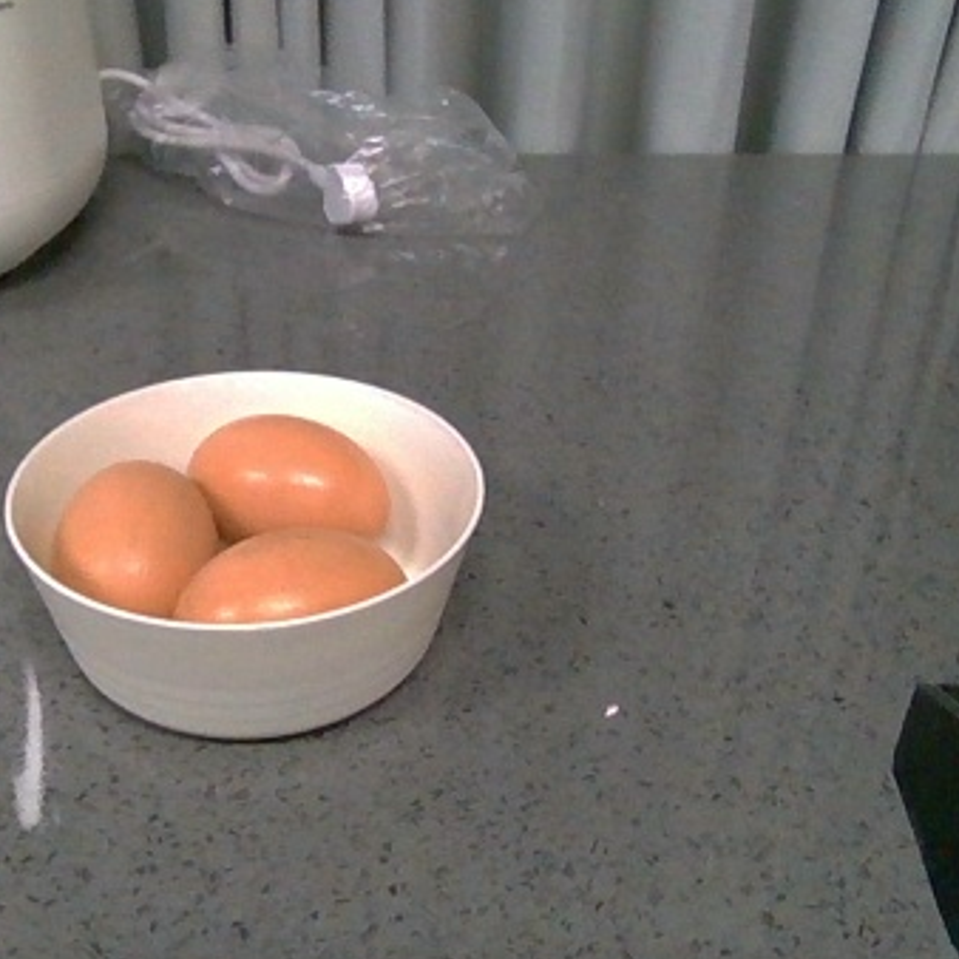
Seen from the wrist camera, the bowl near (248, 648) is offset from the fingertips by 1.0 in left.
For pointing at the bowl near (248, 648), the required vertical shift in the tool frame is down.
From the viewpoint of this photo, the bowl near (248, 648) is 9.4 in away.
